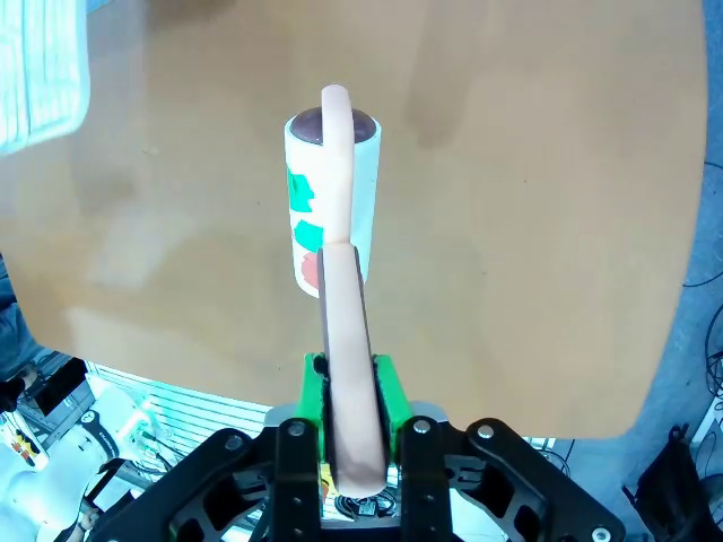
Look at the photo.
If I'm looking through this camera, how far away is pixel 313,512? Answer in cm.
Looks like 8.1 centimeters.
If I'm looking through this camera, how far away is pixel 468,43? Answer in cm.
Looks like 31.2 centimeters.
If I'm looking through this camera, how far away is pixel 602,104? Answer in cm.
Looks like 29.8 centimeters.
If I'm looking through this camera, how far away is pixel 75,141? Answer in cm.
Looks like 47.3 centimeters.
